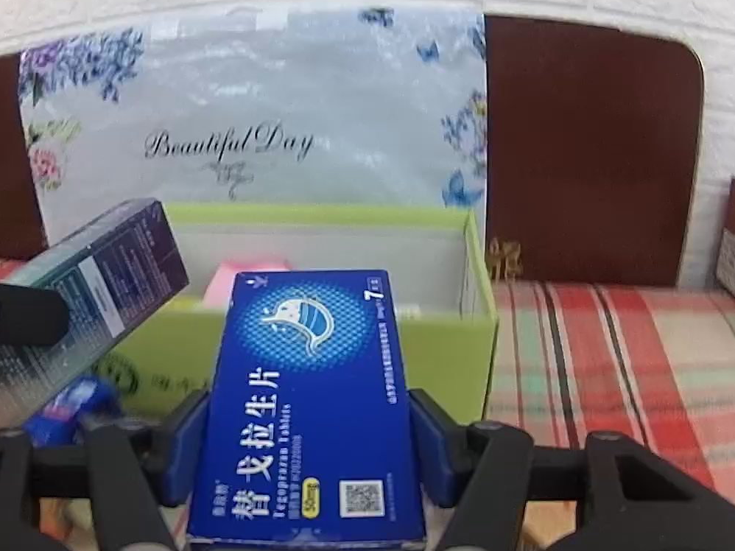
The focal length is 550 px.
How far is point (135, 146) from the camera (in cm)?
52.1
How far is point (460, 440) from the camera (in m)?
0.100
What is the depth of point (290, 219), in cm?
42.8
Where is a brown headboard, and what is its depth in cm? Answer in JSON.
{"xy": [591, 144], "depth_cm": 42.4}
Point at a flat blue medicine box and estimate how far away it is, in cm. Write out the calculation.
Location: (311, 393)
Endpoints: (208, 409), (409, 409)
Apparent span = 409 - 208 = 201 px
Physical span ≈ 4.7 cm
Distance = focal length × physical span / apparent span = 550 × 4.7 / 201 = 12.9 cm
